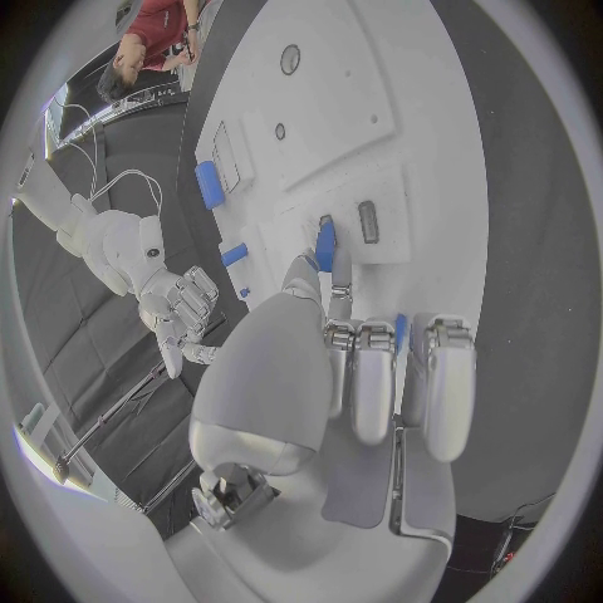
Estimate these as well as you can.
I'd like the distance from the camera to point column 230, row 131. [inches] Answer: 5.9 inches or so.
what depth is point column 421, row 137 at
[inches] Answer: Depth: 2.7 inches.
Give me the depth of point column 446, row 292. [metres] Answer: Looks like 0.095 metres.
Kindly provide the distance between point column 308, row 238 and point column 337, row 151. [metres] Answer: Looks like 0.068 metres.
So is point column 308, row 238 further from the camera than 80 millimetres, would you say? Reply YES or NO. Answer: YES.
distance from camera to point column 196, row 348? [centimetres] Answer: 21.7 centimetres or so.
